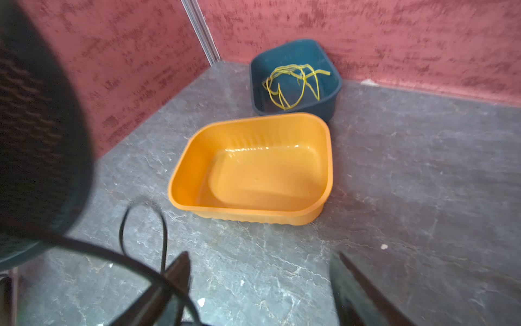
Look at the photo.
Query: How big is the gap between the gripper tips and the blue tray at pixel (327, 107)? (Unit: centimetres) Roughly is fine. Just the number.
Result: 29
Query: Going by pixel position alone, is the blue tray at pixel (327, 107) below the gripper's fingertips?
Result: no
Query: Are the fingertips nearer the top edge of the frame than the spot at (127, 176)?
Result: no
